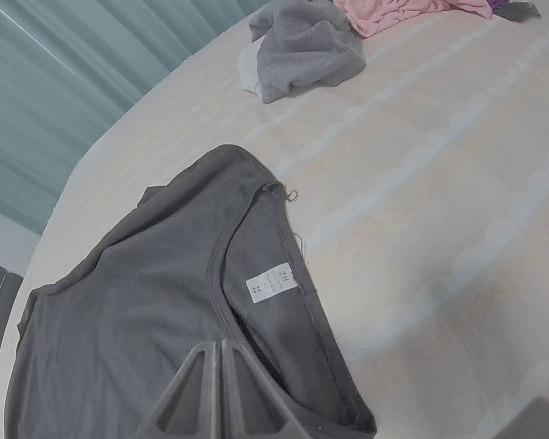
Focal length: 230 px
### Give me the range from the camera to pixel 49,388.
Pixel 49,388 sits about 17.1 centimeters away.

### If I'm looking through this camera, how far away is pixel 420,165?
Pixel 420,165 sits about 16.1 centimeters away.

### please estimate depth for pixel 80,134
I'd estimate 119.2 centimeters.

